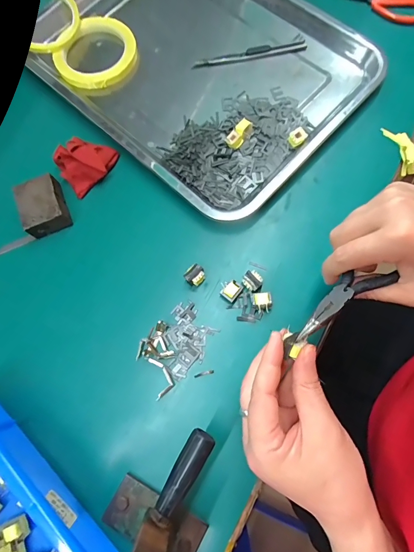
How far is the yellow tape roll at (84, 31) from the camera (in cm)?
41.4
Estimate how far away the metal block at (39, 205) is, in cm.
34.5
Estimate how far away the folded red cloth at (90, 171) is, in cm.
36.4
